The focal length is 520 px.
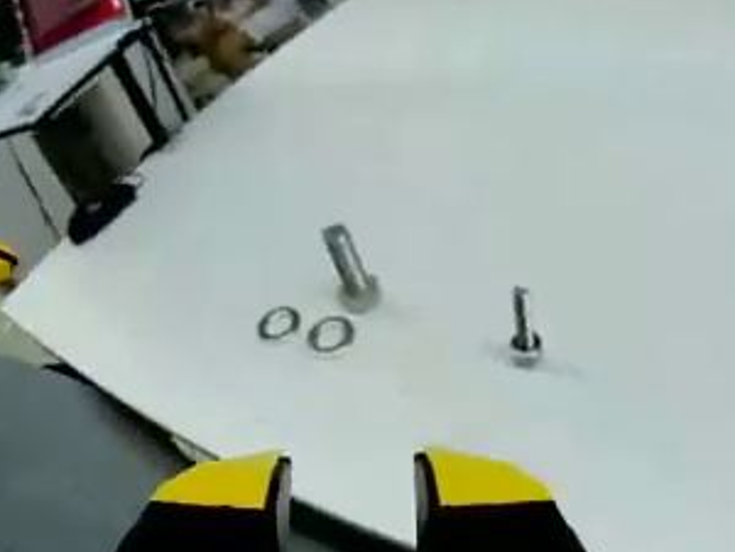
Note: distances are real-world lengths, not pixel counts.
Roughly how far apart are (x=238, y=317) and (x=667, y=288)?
0.324 m

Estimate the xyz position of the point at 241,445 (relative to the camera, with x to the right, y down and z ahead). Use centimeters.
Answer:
(-8.1, 11.2, 32.1)

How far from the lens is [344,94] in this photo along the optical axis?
673 millimetres

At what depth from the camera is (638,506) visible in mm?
221

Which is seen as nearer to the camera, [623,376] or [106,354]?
[623,376]

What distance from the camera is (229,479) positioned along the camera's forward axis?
9.3 centimetres

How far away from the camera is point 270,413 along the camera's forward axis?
0.335 m

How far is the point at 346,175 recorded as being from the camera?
20.46 inches

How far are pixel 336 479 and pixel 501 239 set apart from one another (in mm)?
215

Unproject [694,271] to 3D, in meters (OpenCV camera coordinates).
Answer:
(0.226, 0.002, 0.307)

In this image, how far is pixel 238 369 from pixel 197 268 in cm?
14.8

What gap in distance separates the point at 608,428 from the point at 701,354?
0.253ft

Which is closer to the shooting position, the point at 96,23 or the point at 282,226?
the point at 282,226

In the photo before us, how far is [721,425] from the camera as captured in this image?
0.759ft

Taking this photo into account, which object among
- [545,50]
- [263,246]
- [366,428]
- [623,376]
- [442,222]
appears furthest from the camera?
[545,50]

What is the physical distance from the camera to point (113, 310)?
1.550ft

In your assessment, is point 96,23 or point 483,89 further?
point 96,23

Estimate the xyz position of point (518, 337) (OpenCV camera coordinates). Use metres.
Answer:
(0.089, 0.037, 0.298)

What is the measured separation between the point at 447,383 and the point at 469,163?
237 mm

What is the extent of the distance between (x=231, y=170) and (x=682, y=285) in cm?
50.1

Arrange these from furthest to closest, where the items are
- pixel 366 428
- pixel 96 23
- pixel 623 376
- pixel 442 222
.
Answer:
pixel 96 23
pixel 442 222
pixel 366 428
pixel 623 376

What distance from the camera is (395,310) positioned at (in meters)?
0.370

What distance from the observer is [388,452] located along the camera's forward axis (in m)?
0.292
